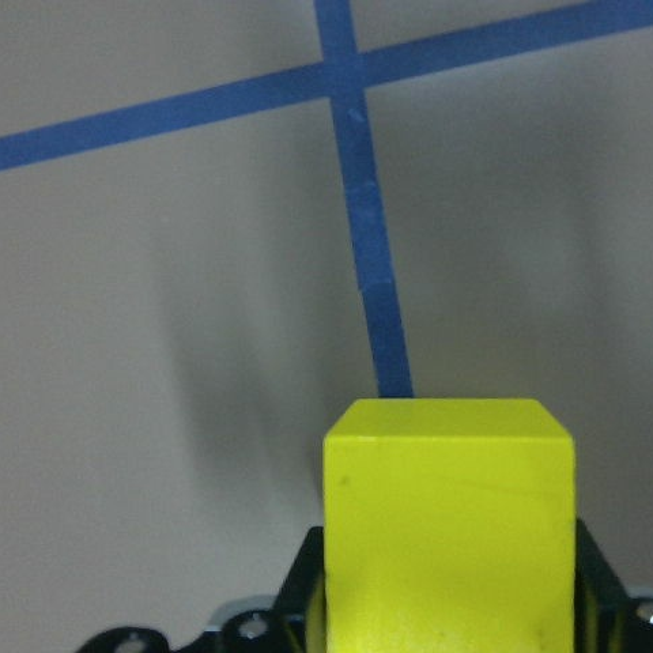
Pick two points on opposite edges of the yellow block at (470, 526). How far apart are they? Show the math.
Actual size ≈ 5.0 cm
Edges: (325, 526), (573, 526)
Size in pixels = 573 - 325 = 248 px
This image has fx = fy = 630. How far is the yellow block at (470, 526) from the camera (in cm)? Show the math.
Distance from the camera = focal length × actual size / size in pixels = 630 × 5.0 / 248 = 12.7 cm
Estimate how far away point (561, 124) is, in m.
0.168
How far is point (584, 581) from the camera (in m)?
0.126
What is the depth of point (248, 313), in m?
0.181
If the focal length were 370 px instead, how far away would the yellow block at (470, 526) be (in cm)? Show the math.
Distance from the camera = focal length × actual size / size in pixels = 370 × 5.0 / 248 = 7.5 cm
